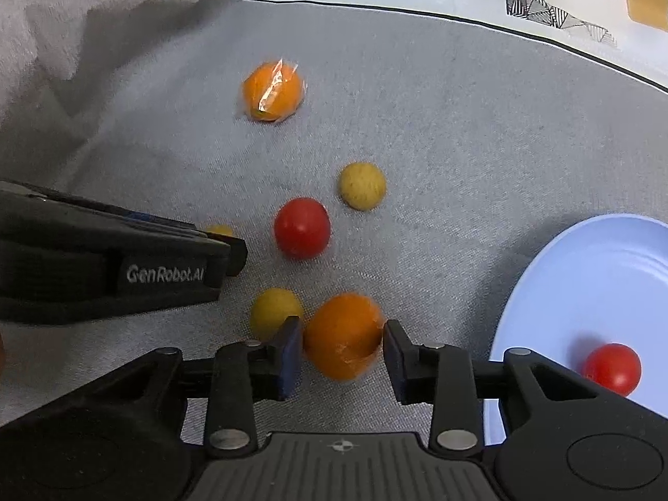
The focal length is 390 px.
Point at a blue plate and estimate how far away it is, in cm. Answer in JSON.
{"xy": [630, 281], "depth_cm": 18.3}
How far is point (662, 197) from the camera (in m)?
0.211
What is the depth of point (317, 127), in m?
0.249
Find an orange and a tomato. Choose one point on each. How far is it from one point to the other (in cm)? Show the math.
Orange: pixel (343, 337), depth ≈ 13.7 cm
Tomato: pixel (303, 222), depth ≈ 19.2 cm
Offset across the image ≈ 4.8 cm
Depth offset = 19.2 - 13.7 = 5.5 cm
Total distance = sqrt(offset across the image^2 + depth offset^2) = sqrt(4.8^2 + 5.5^2) = 7.3 cm
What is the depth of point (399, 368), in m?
0.101
